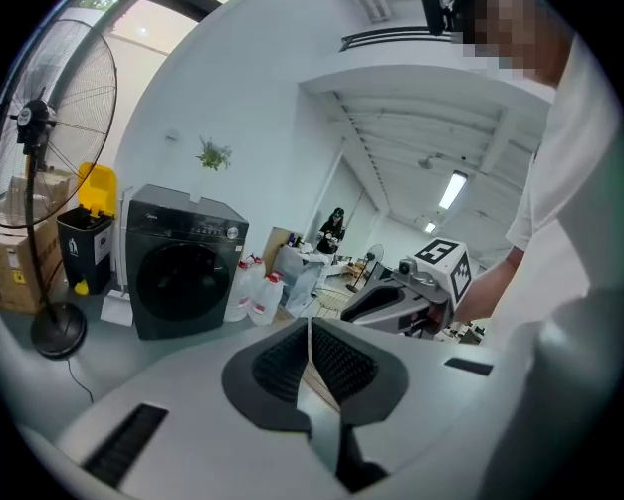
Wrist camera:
<question>What is the range offset of the surface at (298, 289) behind the surface at (191, 202)? Roughly is fine. Tell me briefly.</question>
<answer>1.2m behind.</answer>
<question>quick q: the surface at (353, 213) farther from cam than the surface at (261, 140)? (yes/no)</question>
<answer>yes</answer>
<question>From the camera, how far is the surface at (375, 147)? Roughly is fine. Tell me briefly.</question>
<answer>Around 2.2m.</answer>
<question>From the camera, how far is the surface at (390, 130)? Roughly is fine. Tell me briefly.</question>
<answer>About 1.6m from the camera.</answer>
<question>Is the surface at (422, 295) less than 0.07m out from the lens? (yes/no)</question>
<answer>no</answer>
